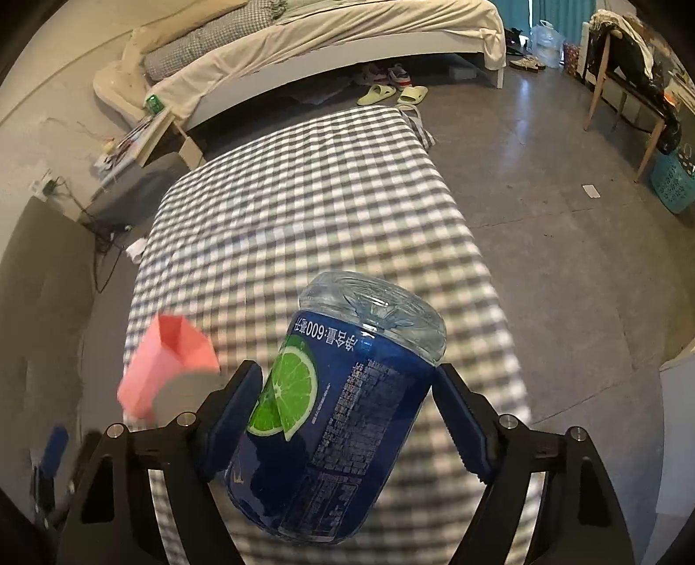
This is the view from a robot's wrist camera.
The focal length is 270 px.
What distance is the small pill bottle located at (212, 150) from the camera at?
I can't spot any small pill bottle.

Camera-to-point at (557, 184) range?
Around 78.1 centimeters.

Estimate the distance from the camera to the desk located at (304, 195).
Around 27.1 centimeters.

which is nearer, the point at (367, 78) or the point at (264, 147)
The point at (264, 147).

